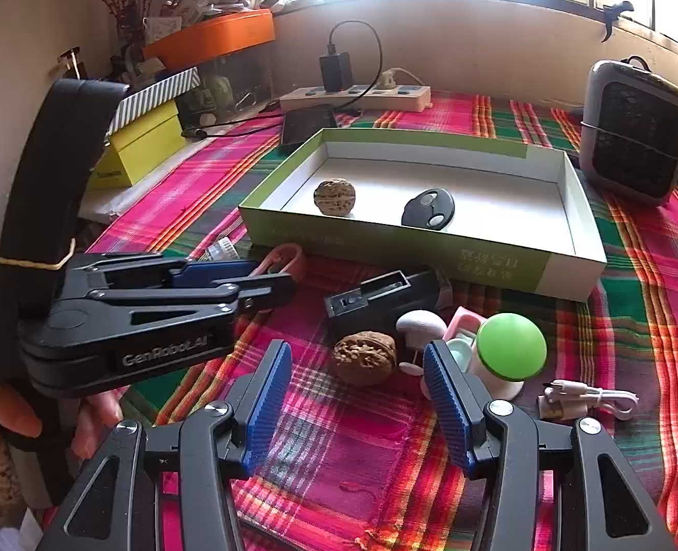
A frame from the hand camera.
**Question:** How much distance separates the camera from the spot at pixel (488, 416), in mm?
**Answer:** About 72 mm.

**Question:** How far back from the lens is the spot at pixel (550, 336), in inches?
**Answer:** That's 5.7 in.

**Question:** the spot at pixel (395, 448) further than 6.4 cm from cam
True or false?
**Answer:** True

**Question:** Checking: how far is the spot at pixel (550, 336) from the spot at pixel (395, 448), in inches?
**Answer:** The distance is about 4.1 in.

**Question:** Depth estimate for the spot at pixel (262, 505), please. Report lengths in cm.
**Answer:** Somewhere near 11.1 cm.

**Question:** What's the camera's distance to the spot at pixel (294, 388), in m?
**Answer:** The depth is 0.153 m.

